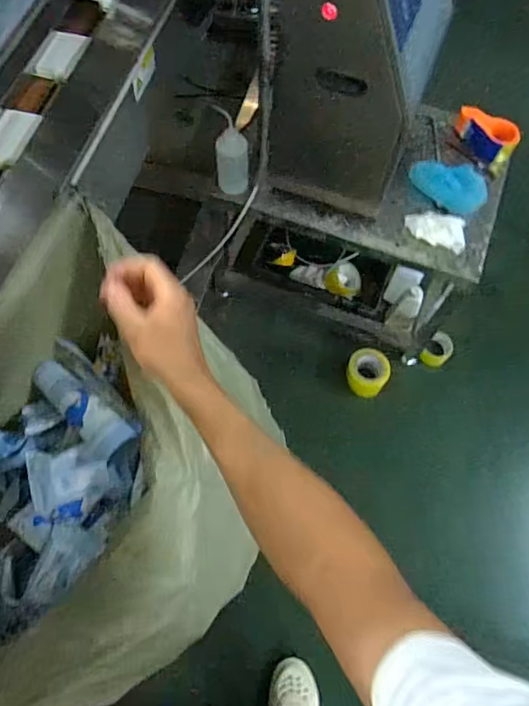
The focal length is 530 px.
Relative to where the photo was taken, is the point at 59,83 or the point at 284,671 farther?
the point at 284,671

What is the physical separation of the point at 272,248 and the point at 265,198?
1.358 ft

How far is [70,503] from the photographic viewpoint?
0.773m

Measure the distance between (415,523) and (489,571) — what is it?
0.233 metres

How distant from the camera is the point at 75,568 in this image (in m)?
0.747

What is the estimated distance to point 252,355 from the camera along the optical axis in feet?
5.962

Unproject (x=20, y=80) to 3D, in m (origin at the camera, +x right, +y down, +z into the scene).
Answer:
(-0.425, -0.476, 0.875)

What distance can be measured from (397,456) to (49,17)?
148.7 cm

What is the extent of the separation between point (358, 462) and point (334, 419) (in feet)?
0.531

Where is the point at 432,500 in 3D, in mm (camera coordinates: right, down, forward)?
(507, 446, 1678)

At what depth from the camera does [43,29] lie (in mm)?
896

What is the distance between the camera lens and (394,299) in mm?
1595

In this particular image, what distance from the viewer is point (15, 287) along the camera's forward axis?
0.675 m

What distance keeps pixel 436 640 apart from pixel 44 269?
0.610 metres

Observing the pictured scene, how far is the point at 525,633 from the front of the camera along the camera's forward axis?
147.7 cm

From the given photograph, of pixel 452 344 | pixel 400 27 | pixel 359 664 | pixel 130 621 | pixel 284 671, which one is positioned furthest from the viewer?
pixel 452 344

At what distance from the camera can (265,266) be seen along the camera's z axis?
1.693 metres

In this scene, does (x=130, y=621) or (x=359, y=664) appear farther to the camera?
(x=130, y=621)

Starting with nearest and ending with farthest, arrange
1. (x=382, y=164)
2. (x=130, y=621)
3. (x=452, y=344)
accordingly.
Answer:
(x=130, y=621) < (x=382, y=164) < (x=452, y=344)

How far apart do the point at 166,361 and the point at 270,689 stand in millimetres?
1082

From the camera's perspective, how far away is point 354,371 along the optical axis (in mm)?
1546

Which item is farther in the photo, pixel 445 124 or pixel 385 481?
pixel 385 481

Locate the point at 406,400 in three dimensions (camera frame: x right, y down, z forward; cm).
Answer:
(43.7, 14.3, 168.5)
